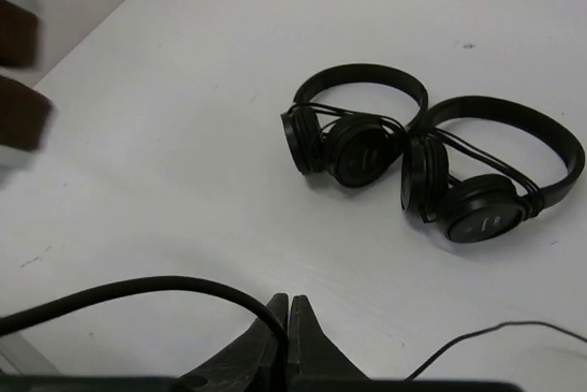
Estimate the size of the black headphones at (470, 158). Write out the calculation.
True size ≈ 12.7 cm
Edge pixels: (421, 126), (544, 207)
Size in pixels = √((544 - 421)² + (207 - 126)²) = 147 px
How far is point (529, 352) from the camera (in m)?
0.332
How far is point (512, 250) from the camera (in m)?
0.371
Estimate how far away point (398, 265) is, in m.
0.388
